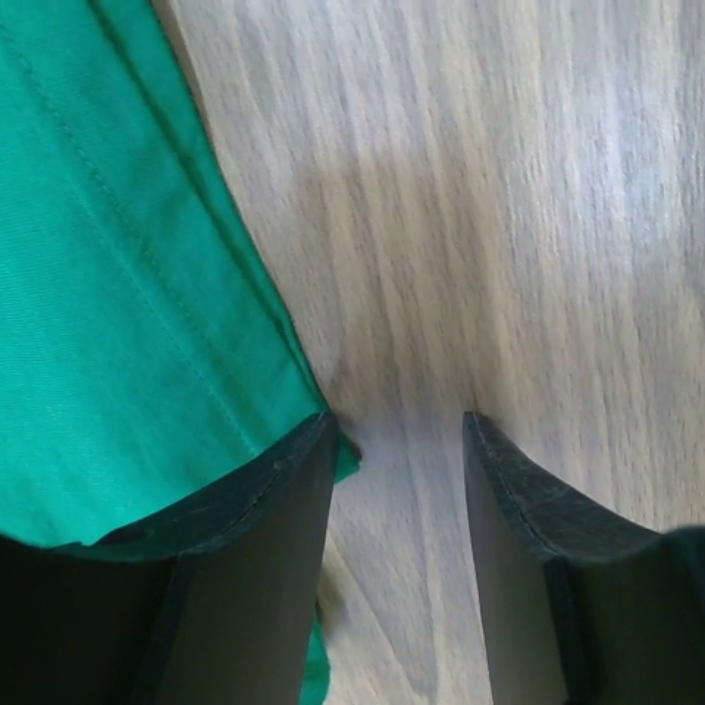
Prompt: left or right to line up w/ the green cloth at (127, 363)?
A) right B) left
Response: B) left

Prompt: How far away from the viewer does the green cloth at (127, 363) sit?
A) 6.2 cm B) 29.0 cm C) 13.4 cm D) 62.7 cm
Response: C) 13.4 cm

